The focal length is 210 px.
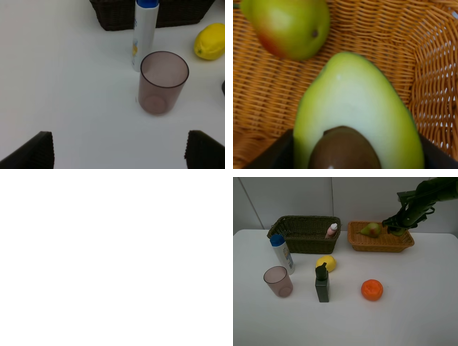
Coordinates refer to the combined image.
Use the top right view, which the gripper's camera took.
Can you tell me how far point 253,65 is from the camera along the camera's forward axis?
224 mm

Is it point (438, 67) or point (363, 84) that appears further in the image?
point (438, 67)

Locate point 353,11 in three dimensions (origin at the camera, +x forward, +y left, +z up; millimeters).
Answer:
(218, -8, 76)

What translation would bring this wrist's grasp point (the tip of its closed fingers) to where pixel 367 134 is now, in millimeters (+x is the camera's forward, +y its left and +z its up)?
(-29, -5, 10)

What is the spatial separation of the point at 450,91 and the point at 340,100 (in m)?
0.133

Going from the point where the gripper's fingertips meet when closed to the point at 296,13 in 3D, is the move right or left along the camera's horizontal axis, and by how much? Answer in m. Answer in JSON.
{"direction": "left", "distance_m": 0.042}

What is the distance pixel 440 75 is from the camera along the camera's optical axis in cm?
20.3

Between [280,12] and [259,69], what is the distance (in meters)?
0.084

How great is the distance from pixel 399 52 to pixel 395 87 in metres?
0.041

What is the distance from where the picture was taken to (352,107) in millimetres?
92

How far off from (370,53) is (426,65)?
0.061 meters

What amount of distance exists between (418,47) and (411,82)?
0.039 metres

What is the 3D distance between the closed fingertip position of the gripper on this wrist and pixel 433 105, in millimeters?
112

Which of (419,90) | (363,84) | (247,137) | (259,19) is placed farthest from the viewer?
(419,90)

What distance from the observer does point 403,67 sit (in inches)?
9.31

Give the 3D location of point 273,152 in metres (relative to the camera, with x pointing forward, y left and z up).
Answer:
(0.094, 0.032, -0.029)

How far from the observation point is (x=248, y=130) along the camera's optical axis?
20.8cm

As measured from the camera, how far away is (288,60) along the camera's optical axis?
22.6 centimetres

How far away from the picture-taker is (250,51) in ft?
0.744

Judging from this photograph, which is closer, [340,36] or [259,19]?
[259,19]

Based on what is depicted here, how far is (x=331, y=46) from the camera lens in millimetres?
233

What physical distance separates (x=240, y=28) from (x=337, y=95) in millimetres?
190

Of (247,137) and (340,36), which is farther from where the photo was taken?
(340,36)

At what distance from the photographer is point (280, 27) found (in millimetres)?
163

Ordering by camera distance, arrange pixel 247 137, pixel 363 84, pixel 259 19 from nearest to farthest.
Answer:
1. pixel 363 84
2. pixel 259 19
3. pixel 247 137

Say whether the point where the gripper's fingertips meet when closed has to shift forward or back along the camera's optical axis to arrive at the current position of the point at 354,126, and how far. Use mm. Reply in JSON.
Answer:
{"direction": "back", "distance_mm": 28}

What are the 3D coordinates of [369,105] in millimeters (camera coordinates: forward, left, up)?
(90, -11, -8)
